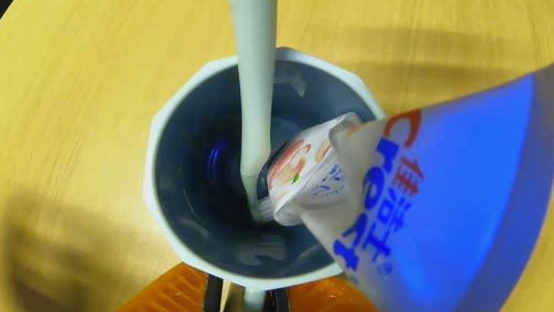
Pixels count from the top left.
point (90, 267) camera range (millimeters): 201
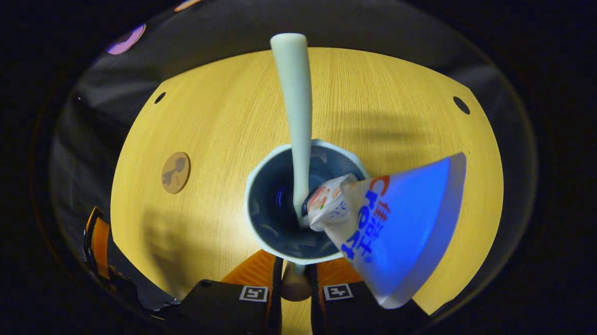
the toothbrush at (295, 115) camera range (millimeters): 66
